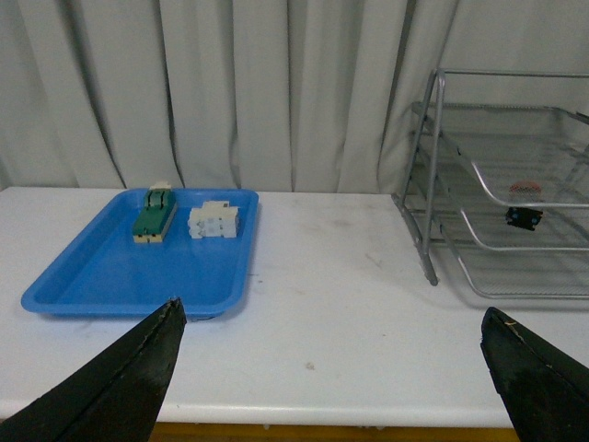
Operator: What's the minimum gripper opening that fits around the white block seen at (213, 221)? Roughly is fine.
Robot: About 8 centimetres, judging by the image.
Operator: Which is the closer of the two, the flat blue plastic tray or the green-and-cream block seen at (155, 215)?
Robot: I'd say the flat blue plastic tray.
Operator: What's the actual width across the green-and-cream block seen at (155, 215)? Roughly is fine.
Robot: 5 centimetres or so.
